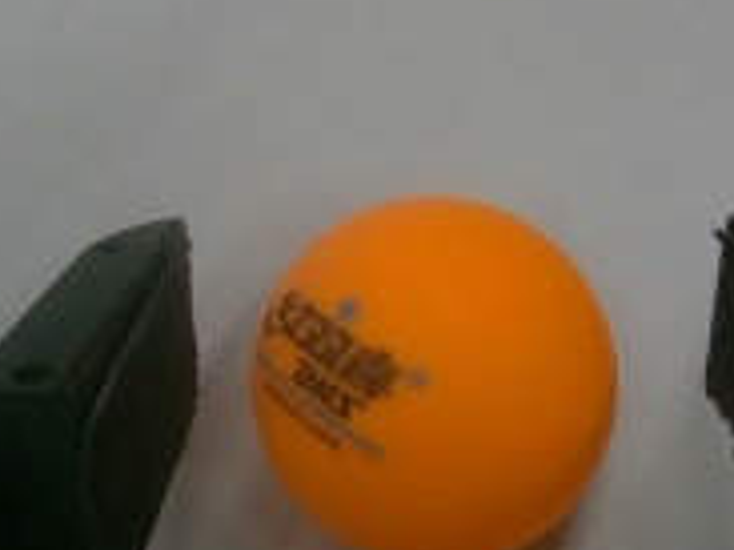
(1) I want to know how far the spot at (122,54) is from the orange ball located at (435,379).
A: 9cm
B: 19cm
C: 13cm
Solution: A
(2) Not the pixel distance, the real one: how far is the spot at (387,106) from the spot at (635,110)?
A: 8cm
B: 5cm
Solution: B
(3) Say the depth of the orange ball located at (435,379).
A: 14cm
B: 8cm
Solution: B
